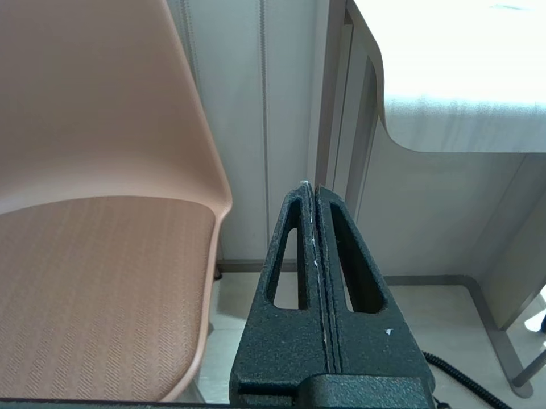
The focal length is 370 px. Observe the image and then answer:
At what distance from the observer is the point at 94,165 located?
0.60m

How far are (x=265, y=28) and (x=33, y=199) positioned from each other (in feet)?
1.54

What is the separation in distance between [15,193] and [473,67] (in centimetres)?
65.3

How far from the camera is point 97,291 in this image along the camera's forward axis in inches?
19.22

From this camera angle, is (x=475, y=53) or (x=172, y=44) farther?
(x=172, y=44)

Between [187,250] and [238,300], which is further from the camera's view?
[238,300]

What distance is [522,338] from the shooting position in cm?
90.9

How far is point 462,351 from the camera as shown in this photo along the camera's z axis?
0.90 metres

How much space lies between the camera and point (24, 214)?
59.0 cm

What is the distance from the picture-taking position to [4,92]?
496mm

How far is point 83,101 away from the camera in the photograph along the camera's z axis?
0.52m

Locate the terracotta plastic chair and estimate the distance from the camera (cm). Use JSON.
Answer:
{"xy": [57, 226], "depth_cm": 56.6}

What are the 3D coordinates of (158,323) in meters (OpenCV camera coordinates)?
(-0.139, 0.145, 0.446)

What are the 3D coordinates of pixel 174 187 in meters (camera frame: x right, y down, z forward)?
(-0.165, -0.028, 0.621)

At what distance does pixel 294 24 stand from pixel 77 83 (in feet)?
1.10

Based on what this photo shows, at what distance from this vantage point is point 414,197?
800 mm

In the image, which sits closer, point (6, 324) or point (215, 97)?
point (6, 324)

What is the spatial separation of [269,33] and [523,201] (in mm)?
660
